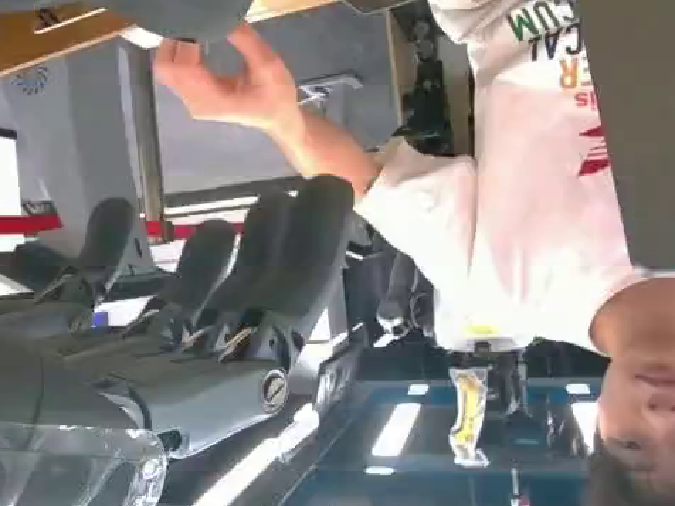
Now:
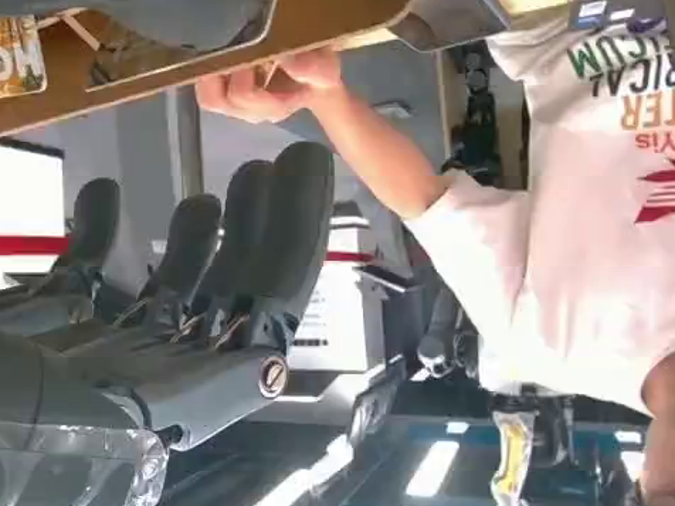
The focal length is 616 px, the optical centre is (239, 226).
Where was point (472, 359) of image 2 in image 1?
[428, 319]
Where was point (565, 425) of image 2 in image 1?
[518, 380]
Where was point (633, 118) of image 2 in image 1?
[571, 78]
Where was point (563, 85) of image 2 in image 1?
[504, 48]
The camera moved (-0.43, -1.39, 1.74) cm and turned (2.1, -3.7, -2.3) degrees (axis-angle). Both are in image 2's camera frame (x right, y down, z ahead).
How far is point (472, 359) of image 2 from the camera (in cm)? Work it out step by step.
Same point in image 1: (428, 319)
Lens distortion: small
Corrected for the turn = (428, 319) rotated by (-2.1, 3.7, 2.3) degrees = (469, 353)
Parallax in y = 353 - 359 = -6 px, too small to triangulate
Depth ≈ 191.2 cm
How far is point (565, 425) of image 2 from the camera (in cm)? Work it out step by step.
Same point in image 1: (518, 380)
Lens distortion: small
Corrected for the turn = (518, 380) rotated by (-2.1, 3.7, 2.3) degrees = (563, 422)
Parallax in y = 422 - 425 = -3 px, too small to triangulate
Depth ≈ 190.2 cm
